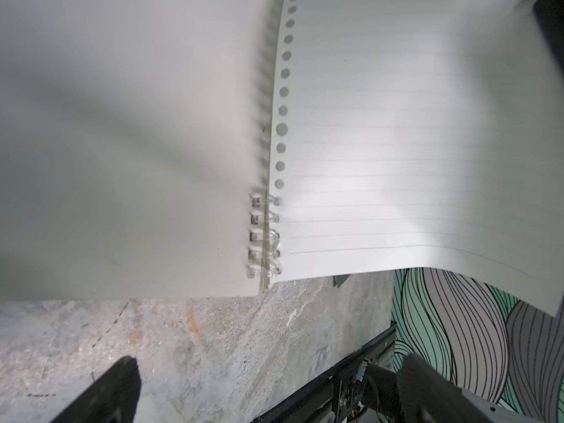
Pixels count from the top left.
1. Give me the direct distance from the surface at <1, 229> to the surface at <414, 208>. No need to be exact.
206 mm
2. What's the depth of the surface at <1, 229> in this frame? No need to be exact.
Roughly 110 mm.
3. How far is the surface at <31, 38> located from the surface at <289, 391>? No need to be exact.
That's roughly 352 mm.
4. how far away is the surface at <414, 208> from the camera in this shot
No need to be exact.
Estimated at 173 mm.
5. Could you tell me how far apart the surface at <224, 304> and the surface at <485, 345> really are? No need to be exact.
About 700 mm, straight-line.
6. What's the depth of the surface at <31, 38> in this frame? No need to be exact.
I'd say 111 mm.
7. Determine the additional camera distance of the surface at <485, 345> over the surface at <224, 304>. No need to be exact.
It's 436 mm farther away.
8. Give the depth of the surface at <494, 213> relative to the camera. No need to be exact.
The depth is 164 mm.
